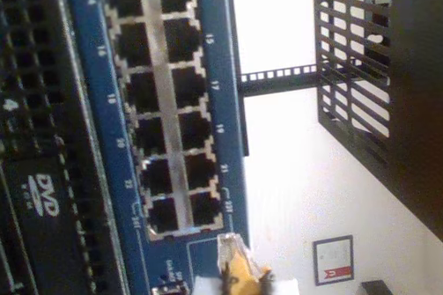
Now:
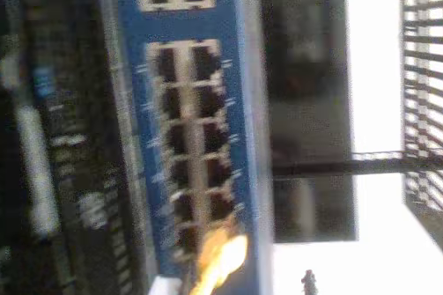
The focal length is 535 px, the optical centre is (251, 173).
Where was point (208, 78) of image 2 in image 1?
[180, 9]
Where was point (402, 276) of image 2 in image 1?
[288, 182]
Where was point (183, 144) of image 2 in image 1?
[151, 99]
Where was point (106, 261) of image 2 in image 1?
[65, 254]
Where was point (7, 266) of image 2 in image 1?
out of view
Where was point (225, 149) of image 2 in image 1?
[206, 99]
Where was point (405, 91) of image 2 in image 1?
[315, 2]
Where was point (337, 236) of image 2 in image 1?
hidden
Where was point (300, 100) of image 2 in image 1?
hidden
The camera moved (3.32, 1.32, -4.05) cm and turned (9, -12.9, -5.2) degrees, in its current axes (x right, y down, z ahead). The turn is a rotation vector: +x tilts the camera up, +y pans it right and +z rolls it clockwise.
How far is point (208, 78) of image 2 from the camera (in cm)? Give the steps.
In image 1: (180, 9)
Lens distortion: small
Without the rotation = (180, 9) rotated by (-9, 12.9, 5.2) degrees = (312, 98)
Shift in x = 312 - 208 = 104 px
Pixels from centre = 312 - 251 = 61 px
Depth = (focal length * move right - pixels from centre * move ahead) / shift = (535 * 3.32 - 61 * (-4.05)) / 104 = (1776.2 - (-247.05)) / 104 = 2023.25 / 104 = 19.5 cm
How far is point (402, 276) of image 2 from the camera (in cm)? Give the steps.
In image 1: (288, 182)
Lens distortion: small
Without the rotation = (288, 182) rotated by (-9, 12.9, 5.2) degrees = (410, 279)
Shift in x = 410 - 402 = 8 px, too small to triangulate
Estimated depth: about 292.7 cm
